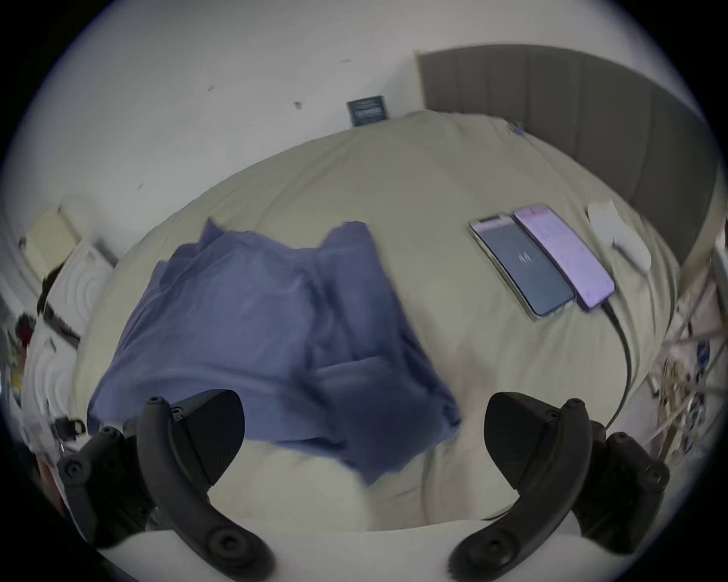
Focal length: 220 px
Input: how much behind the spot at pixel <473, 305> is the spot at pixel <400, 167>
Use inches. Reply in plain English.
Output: By about 7.2 inches.
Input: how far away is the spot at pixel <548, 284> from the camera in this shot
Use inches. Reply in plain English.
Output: It's 7.0 inches away.
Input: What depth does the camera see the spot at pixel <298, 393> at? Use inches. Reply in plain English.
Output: I'd say 7.0 inches.
